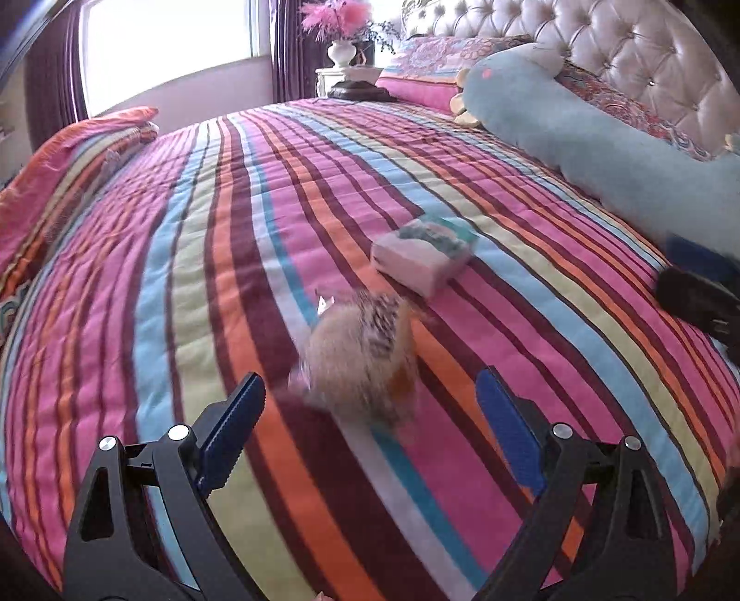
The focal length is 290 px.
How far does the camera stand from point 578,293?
0.196m

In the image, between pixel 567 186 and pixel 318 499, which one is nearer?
pixel 318 499

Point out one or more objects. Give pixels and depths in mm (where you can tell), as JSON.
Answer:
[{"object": "tufted headboard", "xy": [624, 41]}, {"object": "crumpled tan snack wrapper", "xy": [361, 358], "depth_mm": 132}, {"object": "long blue plush pillow", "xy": [601, 138]}, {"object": "striped bedspread", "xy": [184, 258], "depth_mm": 214}]

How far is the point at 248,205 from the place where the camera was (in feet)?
0.900

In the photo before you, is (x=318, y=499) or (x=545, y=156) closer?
(x=318, y=499)

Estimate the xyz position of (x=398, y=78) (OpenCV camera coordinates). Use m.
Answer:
(0.116, -0.894, 0.888)

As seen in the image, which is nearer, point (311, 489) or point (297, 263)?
point (311, 489)

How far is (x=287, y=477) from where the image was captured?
0.111m

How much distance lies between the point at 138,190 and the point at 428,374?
540 millimetres

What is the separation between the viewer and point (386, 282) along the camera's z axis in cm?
20.0

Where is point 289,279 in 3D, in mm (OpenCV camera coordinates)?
(-57, -15, 199)

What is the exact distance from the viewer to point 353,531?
0.311 feet

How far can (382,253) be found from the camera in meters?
0.195

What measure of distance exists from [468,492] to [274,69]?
8.567 ft

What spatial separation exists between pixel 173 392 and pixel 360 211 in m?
0.219

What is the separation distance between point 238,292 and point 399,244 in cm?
11.9

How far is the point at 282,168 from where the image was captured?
0.349 metres

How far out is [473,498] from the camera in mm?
104
